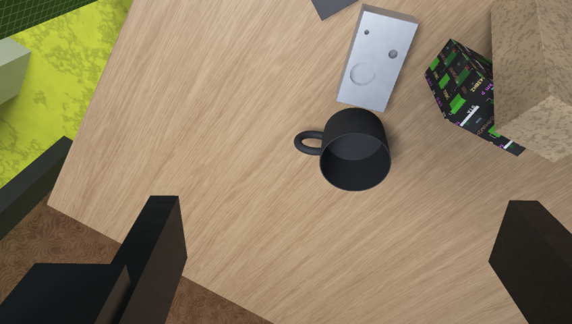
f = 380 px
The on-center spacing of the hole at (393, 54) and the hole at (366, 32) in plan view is 1.5 inches.
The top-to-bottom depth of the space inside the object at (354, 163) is 2.6 inches.
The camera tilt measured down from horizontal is 55°.
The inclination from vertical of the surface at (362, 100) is 90°.
